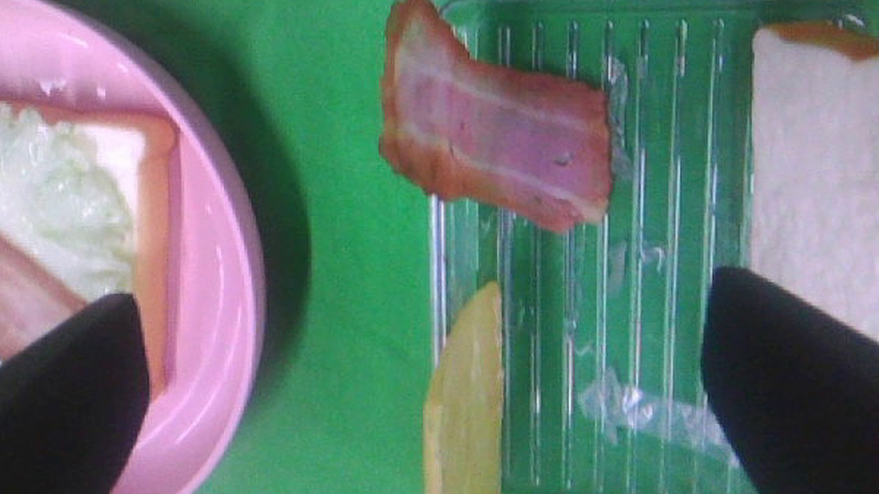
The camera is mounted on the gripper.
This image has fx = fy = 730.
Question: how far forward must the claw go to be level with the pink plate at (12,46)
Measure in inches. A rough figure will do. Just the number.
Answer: 7

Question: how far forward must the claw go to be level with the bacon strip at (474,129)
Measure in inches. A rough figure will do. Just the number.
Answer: 5

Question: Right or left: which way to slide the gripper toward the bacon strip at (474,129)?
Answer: right

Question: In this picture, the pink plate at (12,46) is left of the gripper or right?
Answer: left

